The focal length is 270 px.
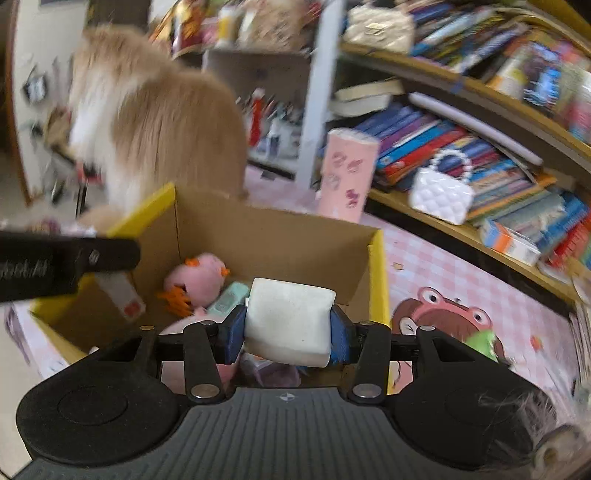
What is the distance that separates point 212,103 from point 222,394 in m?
0.384

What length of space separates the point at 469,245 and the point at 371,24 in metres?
0.487

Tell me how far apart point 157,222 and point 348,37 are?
0.489 meters

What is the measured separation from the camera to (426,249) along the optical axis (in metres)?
0.487

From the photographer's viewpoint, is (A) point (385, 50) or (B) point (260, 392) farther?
(A) point (385, 50)

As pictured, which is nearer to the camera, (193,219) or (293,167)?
(193,219)

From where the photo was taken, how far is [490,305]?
1.226ft

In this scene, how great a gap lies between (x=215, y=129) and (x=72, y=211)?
6.673 feet

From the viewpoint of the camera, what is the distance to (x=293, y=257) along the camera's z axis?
0.314 metres

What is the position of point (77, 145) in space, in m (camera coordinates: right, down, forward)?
(-0.324, -0.156, 0.320)

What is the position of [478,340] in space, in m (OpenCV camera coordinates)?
(0.239, 0.118, 0.264)

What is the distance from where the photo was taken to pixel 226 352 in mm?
92

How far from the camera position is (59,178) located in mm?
1855

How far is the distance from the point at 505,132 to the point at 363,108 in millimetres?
326

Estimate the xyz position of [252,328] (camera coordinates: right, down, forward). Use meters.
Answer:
(-0.016, 0.041, 0.131)

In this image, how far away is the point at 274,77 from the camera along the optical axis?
843 mm

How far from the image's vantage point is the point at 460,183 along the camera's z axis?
0.457 metres

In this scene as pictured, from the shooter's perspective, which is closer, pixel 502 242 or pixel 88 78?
pixel 88 78

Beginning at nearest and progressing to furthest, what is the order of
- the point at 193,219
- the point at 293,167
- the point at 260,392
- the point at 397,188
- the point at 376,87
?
the point at 260,392
the point at 193,219
the point at 376,87
the point at 397,188
the point at 293,167

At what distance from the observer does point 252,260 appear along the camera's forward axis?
33.0 cm

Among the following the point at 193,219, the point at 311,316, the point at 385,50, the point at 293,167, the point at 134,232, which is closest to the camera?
the point at 311,316

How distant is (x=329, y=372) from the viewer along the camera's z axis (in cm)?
25.2

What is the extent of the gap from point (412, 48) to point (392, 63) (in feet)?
0.212
